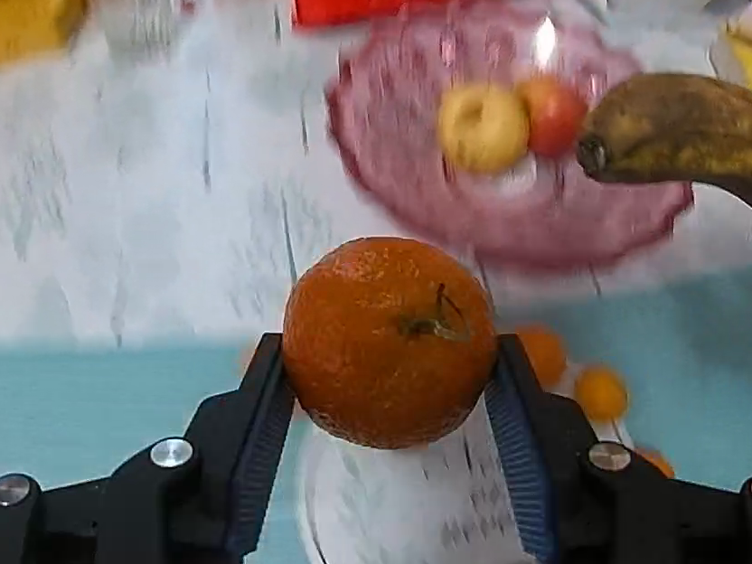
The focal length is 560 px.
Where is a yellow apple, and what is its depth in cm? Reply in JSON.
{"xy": [483, 126], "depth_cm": 38.4}
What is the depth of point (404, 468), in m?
0.30
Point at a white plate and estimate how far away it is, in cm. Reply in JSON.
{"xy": [386, 547], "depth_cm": 27.0}
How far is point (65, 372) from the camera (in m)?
0.32
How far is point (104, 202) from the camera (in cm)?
40.7
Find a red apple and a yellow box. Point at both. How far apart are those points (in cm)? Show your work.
Red apple: pixel (553, 113), depth ≈ 39.9 cm
Yellow box: pixel (11, 23), depth ≈ 49.4 cm
Difference across the image ≈ 55.8 cm
Depth difference = 49.4 - 39.9 = 9.5 cm
Distance = √(difference across the image² + depth difference²) = √(55.8² + 9.5²) = 56.6 cm
